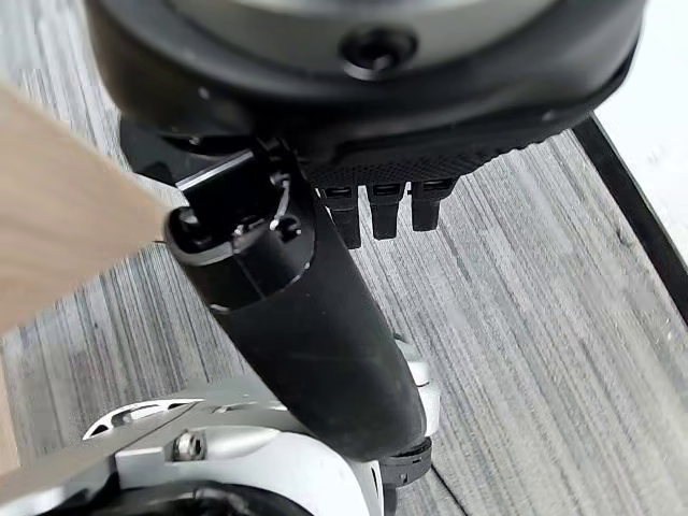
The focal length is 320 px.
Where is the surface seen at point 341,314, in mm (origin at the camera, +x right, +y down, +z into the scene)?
(0, 11, 74)

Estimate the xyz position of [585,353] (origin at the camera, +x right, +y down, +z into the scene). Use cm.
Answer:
(42.9, 15.0, 56.9)

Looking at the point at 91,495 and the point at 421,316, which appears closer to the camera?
the point at 91,495

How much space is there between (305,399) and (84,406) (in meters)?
0.654

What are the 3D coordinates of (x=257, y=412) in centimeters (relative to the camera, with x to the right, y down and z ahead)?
(-3.2, 5.4, 12.1)

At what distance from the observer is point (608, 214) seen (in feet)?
1.949

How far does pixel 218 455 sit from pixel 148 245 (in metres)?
0.616

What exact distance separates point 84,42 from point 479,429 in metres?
1.112

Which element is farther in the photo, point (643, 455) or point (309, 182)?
point (643, 455)

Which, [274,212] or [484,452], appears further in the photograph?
[484,452]

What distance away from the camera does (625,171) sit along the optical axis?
1.963 ft

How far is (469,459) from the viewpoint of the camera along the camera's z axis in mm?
537

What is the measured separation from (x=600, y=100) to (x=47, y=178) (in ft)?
1.541

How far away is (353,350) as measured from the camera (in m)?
0.078

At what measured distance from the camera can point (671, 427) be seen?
545mm

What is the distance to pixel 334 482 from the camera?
100 mm

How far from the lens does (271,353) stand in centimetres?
7.4

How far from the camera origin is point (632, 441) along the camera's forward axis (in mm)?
542

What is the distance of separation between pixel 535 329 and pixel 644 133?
0.406 metres

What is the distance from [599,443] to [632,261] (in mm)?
326

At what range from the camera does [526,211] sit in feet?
1.979
